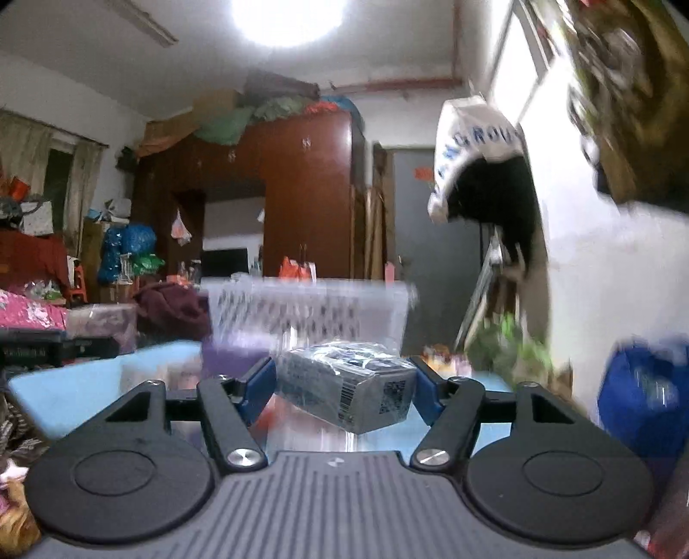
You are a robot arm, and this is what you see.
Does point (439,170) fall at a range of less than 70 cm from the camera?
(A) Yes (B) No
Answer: B
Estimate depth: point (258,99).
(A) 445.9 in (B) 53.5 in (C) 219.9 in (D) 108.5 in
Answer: D
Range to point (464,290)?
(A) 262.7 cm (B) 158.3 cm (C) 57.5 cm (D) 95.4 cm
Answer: A
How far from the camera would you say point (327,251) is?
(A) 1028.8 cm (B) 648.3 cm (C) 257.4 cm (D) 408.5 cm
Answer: C
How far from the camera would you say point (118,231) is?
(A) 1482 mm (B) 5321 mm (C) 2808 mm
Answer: C
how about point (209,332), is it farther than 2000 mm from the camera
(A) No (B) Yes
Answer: A
